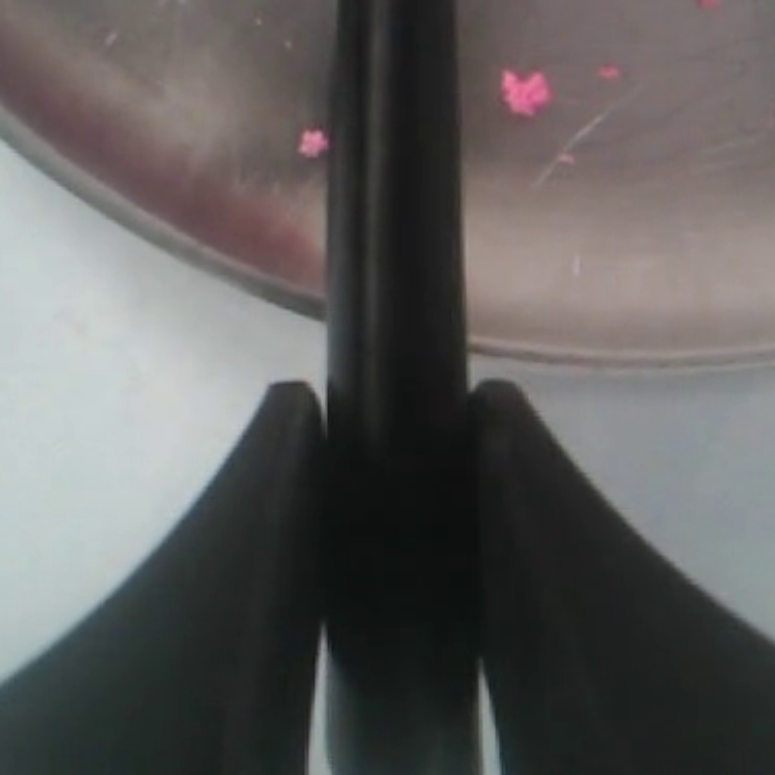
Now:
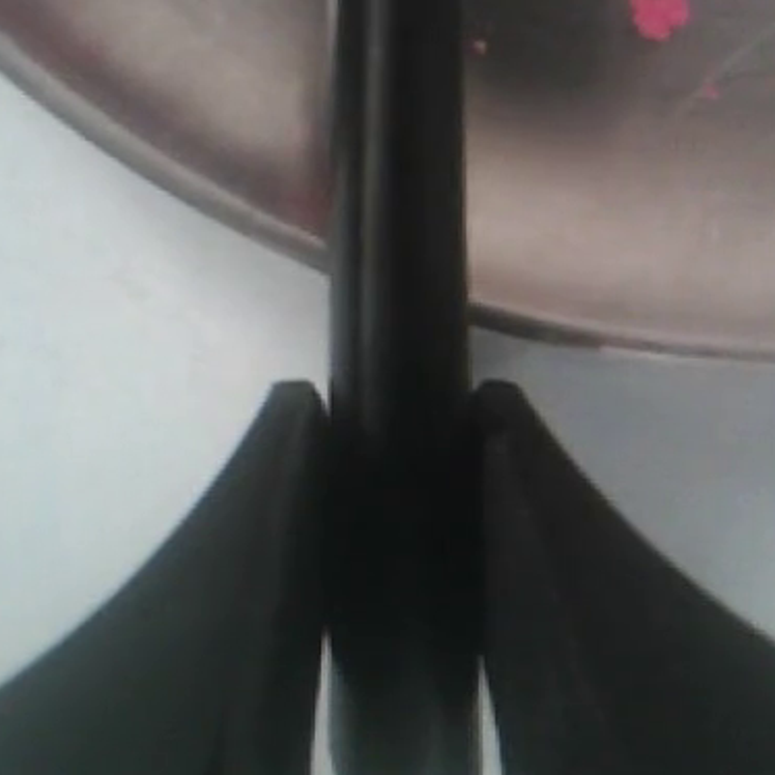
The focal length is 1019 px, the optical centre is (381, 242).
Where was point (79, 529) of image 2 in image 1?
out of view
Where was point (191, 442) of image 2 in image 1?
[103, 484]
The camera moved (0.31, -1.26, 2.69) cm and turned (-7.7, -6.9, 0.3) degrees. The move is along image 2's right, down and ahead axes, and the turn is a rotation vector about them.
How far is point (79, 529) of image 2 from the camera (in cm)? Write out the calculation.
In image 1: out of view, so can't triangulate
Estimated depth ≈ 15.6 cm
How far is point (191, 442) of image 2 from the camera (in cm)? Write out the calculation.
In image 1: (103, 484)
Lens distortion: small
Without the rotation = (103, 484) rotated by (7.7, 6.9, -0.3) degrees = (237, 340)
Disparity in y = 340 - 442 = -102 px
Pixels from centre = 340 - 242 = 98 px
Depth = (focal length · move down - pixels from centre · move ahead) / disparity = (1019 · (-1.26) - 98 · 2.69) / (-102) = (-1283.94 - 263.62) / (-102) = -1547.56 / (-102) = 15.2 cm
